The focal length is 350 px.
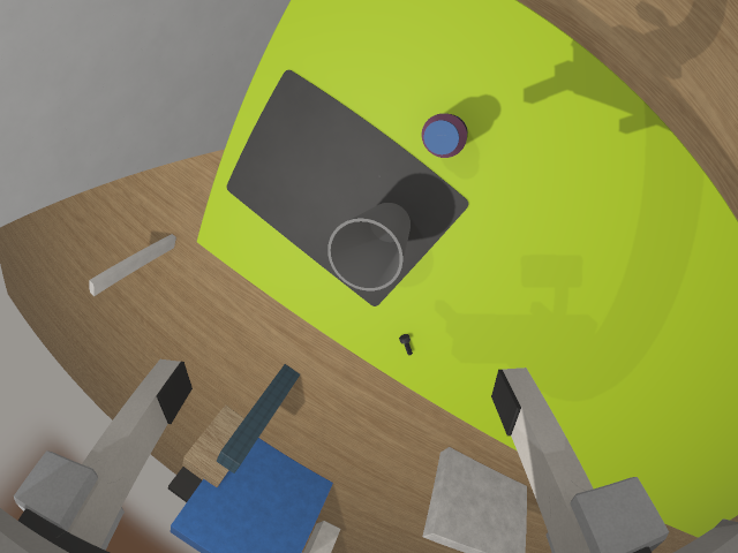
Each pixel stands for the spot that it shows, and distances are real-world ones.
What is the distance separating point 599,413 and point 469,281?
340 mm

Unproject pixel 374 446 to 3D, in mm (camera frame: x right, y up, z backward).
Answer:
(30, -973, -1835)

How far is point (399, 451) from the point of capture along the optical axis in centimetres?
179.4

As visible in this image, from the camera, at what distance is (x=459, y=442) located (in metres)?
1.636

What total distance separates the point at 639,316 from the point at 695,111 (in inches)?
39.50

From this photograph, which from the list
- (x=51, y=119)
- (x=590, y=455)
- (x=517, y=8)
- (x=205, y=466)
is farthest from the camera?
(x=205, y=466)

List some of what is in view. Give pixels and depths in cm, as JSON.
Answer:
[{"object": "bottle", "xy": [444, 135], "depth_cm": 27.4}, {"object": "bolt", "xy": [406, 341], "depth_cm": 48.9}, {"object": "cup", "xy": [370, 247], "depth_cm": 41.9}]

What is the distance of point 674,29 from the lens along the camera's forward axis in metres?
0.613

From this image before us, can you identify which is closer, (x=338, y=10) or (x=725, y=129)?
(x=338, y=10)

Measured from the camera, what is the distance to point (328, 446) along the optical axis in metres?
1.965

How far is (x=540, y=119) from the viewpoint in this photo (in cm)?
32.6

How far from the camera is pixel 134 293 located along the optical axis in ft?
6.255

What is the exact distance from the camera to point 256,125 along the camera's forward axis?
1.379 feet

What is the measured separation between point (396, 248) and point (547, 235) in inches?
7.31

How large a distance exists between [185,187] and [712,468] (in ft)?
6.918

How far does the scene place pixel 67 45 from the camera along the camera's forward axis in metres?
0.275

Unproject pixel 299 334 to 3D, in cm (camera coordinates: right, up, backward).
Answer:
(-32.7, -27.3, -159.7)

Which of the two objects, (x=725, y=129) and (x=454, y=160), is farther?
(x=725, y=129)
